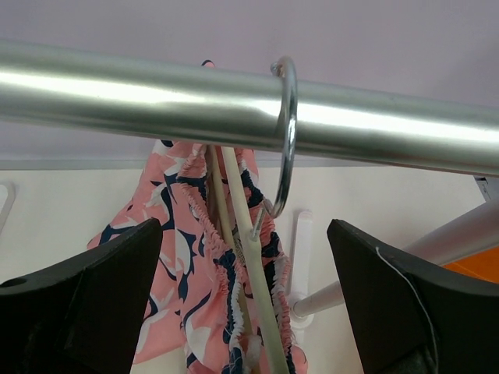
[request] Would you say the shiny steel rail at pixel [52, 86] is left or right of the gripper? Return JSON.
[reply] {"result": "left"}
